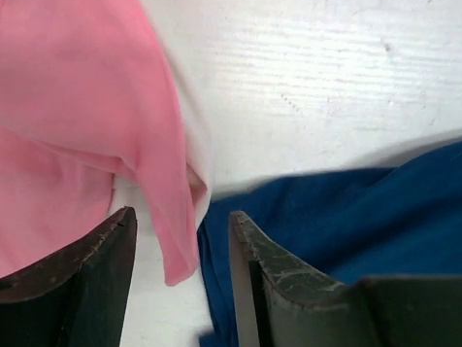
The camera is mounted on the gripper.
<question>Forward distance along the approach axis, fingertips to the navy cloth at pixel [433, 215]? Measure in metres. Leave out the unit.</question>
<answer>0.044</answer>
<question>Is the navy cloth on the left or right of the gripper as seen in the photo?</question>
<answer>right</answer>
